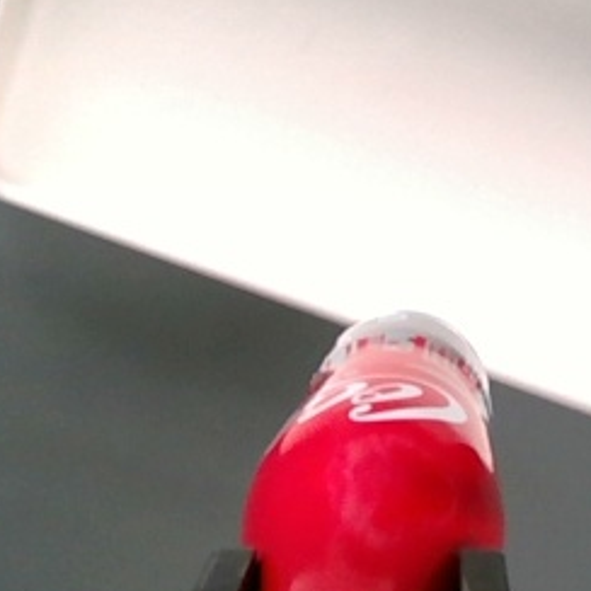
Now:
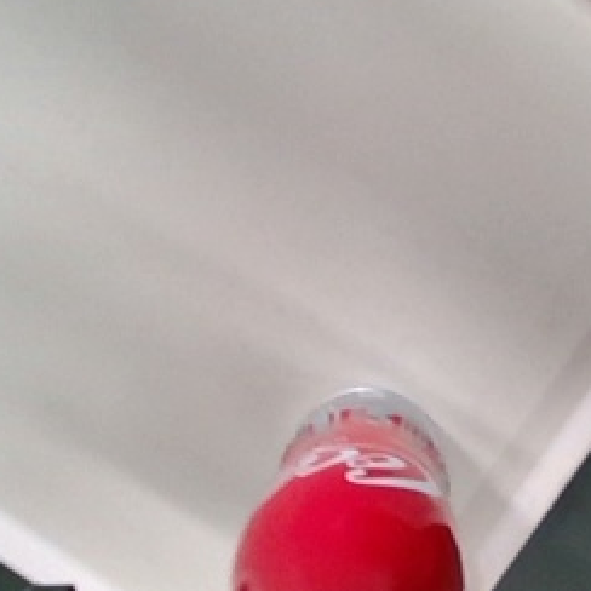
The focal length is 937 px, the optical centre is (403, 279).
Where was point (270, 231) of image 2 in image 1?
[515, 82]
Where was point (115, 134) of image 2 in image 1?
[398, 45]
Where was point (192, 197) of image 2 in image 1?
[458, 73]
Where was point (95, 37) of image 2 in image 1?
out of view
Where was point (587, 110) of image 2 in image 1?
out of view
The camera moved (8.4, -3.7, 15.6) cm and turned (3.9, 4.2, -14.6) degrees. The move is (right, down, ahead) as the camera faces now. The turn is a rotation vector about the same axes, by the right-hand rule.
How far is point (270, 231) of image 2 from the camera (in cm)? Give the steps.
Same point in image 1: (515, 82)
Lens distortion: small
Without the rotation = (515, 82) rotated by (-3.9, -4.2, 14.6) degrees = (483, 174)
Disparity in x = 483 - 270 = 213 px
Pixels from centre = 483 - 403 = 80 px
Depth = (focal length * move right - pixels from centre * move ahead) / disparity = (937 * 8.4 - 80 * 15.6) / 213 = (7870.8 - 1248) / 213 = 6622.8 / 213 = 31.1 cm
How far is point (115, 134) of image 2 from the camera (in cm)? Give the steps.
Same point in image 1: (398, 45)
Lens distortion: small
Without the rotation = (398, 45) rotated by (-3.9, -4.2, 14.6) degrees = (381, 108)
Disparity in x = 381 - 115 = 266 px
Pixels from centre = 381 - 403 = -22 px
Depth = (focal length * move right - pixels from centre * move ahead) / disparity = (937 * 8.4 - (-22) * 15.6) / 266 = (7870.8 - (-343.2)) / 266 = 8214 / 266 = 30.9 cm
